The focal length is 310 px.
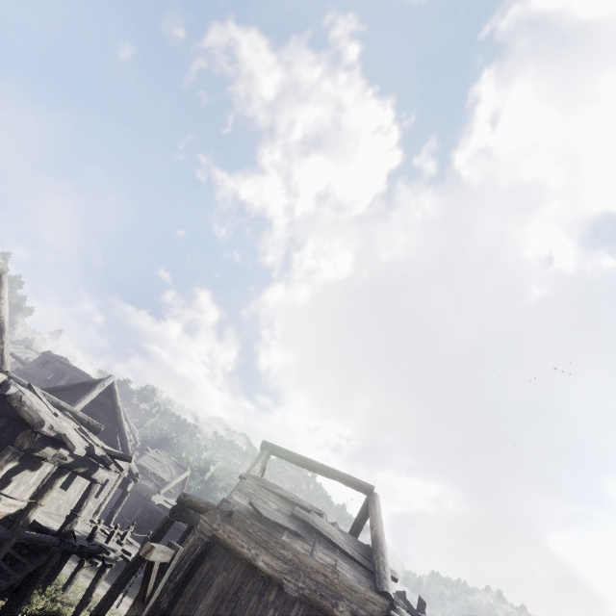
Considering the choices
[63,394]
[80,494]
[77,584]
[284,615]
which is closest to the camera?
[284,615]

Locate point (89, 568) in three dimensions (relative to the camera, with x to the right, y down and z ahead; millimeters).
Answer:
(-14499, 17316, 20484)

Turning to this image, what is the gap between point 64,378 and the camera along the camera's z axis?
31922mm

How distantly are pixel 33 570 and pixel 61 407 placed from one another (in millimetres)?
5344

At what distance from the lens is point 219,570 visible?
7.48 meters

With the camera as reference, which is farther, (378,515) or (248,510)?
(378,515)

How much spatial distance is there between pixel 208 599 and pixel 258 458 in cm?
521

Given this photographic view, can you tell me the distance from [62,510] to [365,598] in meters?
13.6

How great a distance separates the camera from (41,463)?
11836 mm

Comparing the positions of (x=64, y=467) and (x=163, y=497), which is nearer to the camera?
(x=64, y=467)

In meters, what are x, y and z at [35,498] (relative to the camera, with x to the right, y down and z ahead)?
(-8.51, 5.93, 9.61)

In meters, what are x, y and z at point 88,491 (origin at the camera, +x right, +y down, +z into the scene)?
(-8.37, 6.98, 11.72)

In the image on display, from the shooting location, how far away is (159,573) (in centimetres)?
593

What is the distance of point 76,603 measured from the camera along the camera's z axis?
14.6 m

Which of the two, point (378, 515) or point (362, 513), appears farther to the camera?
point (362, 513)

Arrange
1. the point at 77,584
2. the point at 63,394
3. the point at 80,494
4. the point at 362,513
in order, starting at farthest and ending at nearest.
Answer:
1. the point at 63,394
2. the point at 77,584
3. the point at 80,494
4. the point at 362,513

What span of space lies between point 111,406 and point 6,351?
962cm

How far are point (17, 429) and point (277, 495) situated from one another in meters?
9.17

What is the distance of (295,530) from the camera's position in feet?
28.0

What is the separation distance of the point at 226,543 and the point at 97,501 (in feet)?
38.8

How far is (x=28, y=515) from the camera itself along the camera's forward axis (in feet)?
30.7

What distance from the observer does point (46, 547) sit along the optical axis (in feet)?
34.1

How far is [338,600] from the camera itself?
23.9 ft
